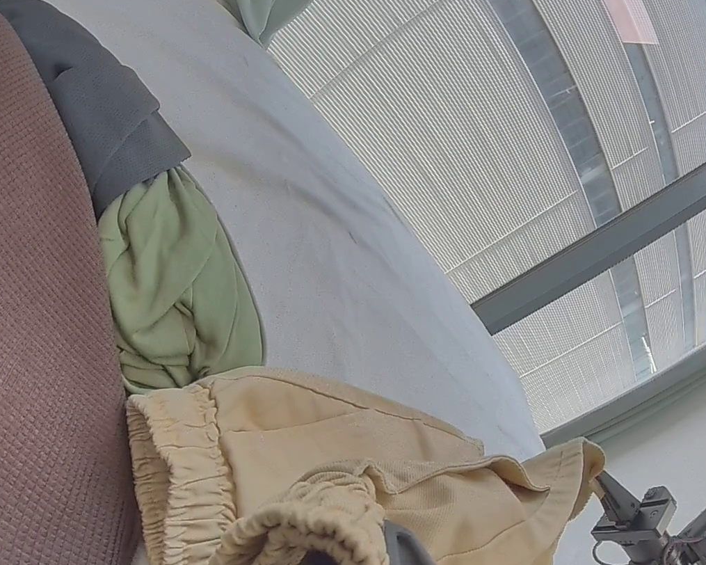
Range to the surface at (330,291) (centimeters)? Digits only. 34.8
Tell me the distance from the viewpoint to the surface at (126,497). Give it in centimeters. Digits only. 9.8
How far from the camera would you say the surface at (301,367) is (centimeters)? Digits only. 23.9
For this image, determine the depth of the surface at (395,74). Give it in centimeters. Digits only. 105.1
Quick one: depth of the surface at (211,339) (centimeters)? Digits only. 15.7
